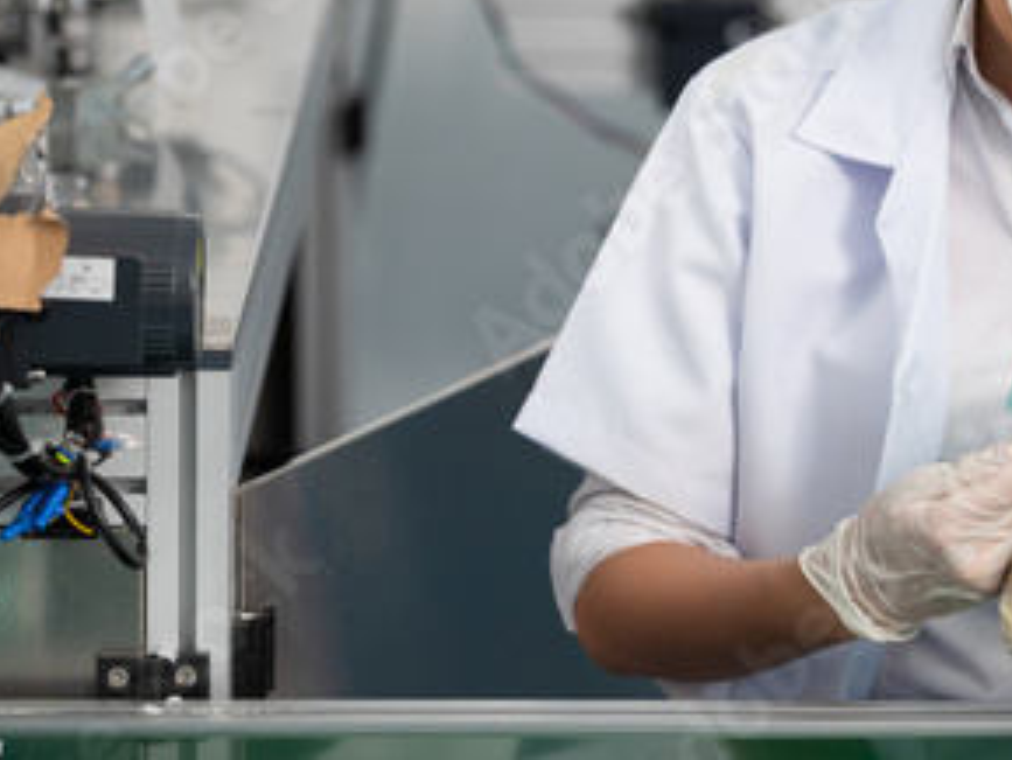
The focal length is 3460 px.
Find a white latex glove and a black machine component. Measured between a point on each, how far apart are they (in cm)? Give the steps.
White latex glove: at (947, 530), depth ≈ 194.0 cm
Black machine component: at (117, 299), depth ≈ 204.9 cm
Offset in the image plane ≈ 50.1 cm
Depth offset = 204.9 − 194.0 = 10.9 cm
Distance = √(offset in the image plane² + depth offset²) = √(50.1² + 10.9²) = 51.3 cm
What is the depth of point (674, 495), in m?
2.246
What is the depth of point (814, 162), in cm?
227.3
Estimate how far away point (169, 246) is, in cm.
205.5
